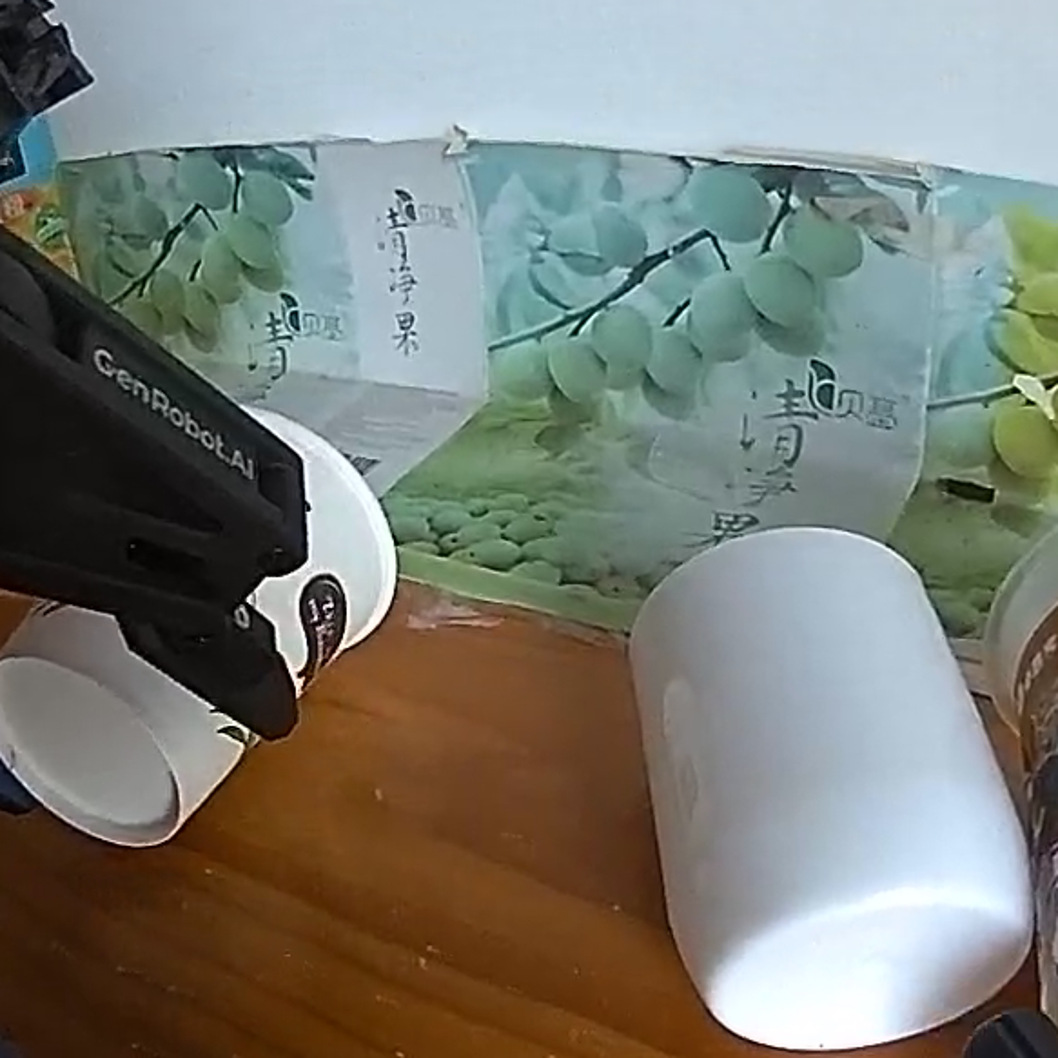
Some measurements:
Operator: What distance separates the plain white cup near (846, 888) from the white paper cup near (80, 715) in centimetres? Say it as you would aloud.
Robot: fourteen centimetres
Operator: What's the plain white cup near (846, 888)'s width in centimetres? Say it as you would aloud.
Robot: six centimetres
Operator: From the camera, how far is the plain white cup near (846, 888) in centimetres? Say it as you would aloud.
Robot: sixteen centimetres
